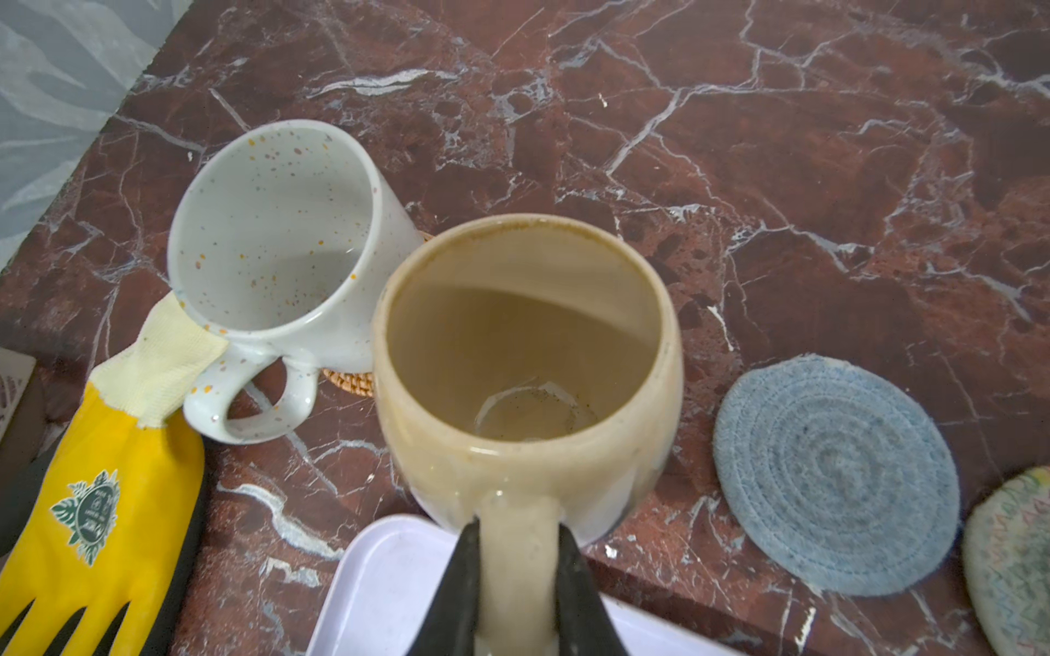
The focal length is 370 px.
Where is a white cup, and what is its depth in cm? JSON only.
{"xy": [293, 233], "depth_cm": 20.3}
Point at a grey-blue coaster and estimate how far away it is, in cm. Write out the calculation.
Pixel: (833, 458)
Endpoints: (775, 561), (897, 388)
Apparent size = sqrt((897 - 775)^2 + (561 - 388)^2) = 212 px
Physical size: about 10.6 cm
Depth = focal length * physical size / apparent size = 370 * 10.6 / 212 = 18.5 cm
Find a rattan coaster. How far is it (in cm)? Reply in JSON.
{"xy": [355, 384], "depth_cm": 22.6}
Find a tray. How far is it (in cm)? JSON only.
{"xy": [391, 566], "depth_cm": 19.9}
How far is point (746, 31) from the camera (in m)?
0.266
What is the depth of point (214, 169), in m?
0.157
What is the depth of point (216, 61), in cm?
32.1
